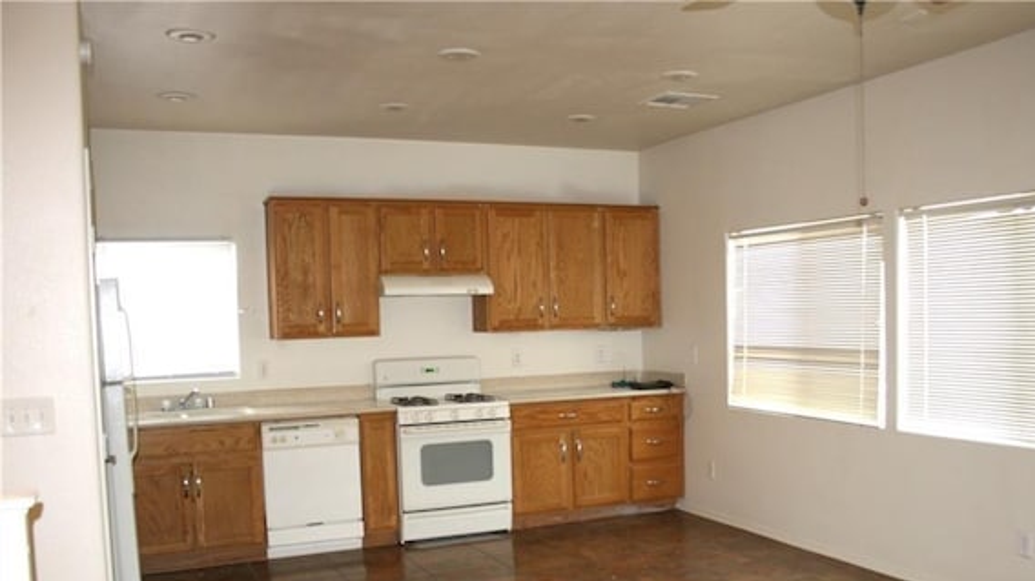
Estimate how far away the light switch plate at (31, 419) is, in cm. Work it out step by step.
Opposite edges: (0, 416), (55, 416)
True size ≈ 18.8 cm
Size in pixels = 55 - 0 = 55 px
Focal length ≈ 1010 px
Depth = focal length × true size / size in pixels = 1010 × 18.8 / 55 = 345.2 cm
